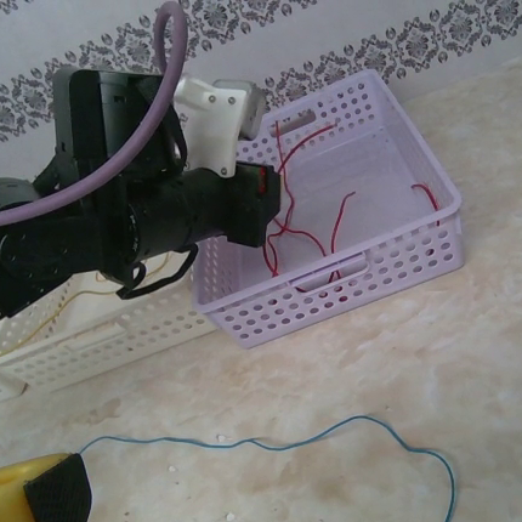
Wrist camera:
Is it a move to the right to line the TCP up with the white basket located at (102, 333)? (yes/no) No.
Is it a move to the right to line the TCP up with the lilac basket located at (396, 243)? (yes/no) Yes.
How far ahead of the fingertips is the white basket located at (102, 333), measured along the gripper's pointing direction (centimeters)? 35.2 centimeters.
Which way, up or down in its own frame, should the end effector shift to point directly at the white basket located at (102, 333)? Down.
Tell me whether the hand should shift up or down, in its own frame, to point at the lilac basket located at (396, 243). Down.
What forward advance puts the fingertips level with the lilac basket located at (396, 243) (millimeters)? 314 millimeters.
